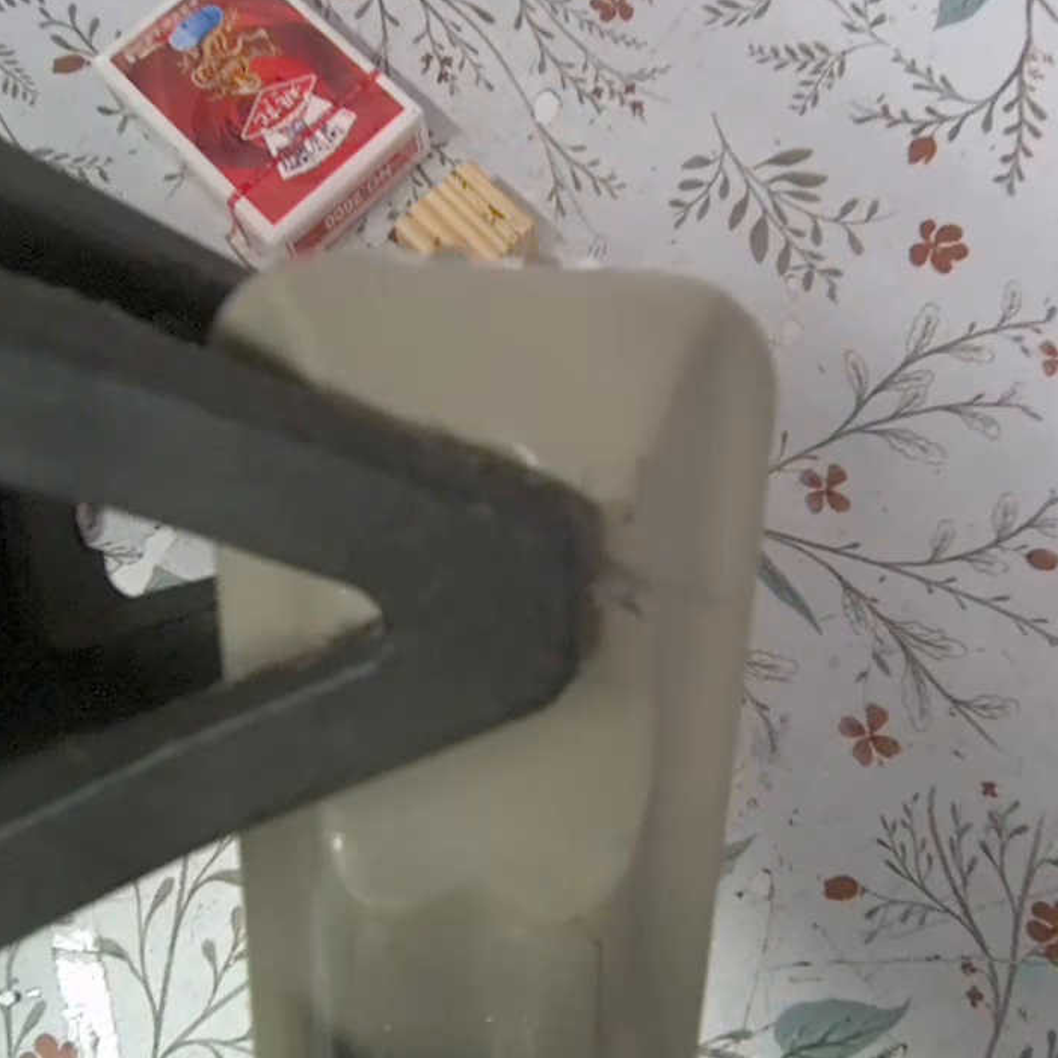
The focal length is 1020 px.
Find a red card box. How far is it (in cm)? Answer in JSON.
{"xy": [272, 106], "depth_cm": 30.1}
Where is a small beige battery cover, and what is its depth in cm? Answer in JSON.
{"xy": [483, 904], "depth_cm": 9.5}
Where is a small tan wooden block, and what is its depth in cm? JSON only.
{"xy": [464, 213], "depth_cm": 29.2}
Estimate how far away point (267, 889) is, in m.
0.101
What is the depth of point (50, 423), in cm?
6.7
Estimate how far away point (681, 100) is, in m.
0.315
